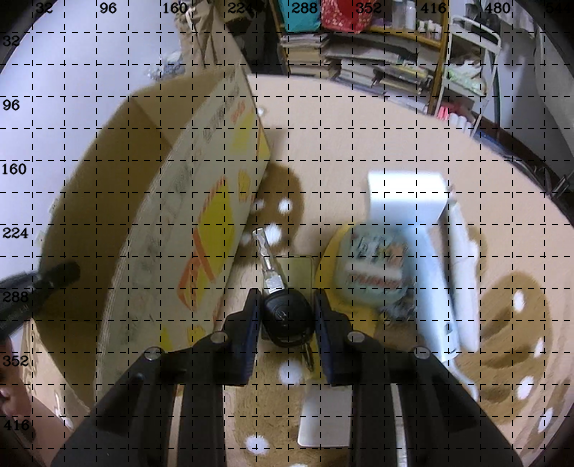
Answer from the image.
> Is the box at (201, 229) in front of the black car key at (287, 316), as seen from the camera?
No.
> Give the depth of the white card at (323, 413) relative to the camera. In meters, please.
Around 0.109m.
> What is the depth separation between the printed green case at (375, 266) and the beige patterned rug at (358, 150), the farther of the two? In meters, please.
Around 0.076m.
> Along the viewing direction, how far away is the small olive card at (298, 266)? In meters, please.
Around 0.129m.
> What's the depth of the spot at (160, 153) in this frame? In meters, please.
Around 0.227m.
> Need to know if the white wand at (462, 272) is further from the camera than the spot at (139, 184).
No.
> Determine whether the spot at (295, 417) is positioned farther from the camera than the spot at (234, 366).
Yes.
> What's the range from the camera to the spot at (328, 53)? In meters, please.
Around 0.662m.
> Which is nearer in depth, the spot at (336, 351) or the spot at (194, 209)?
The spot at (336, 351).
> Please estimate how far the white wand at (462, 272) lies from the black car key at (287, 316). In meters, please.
Around 0.131m.
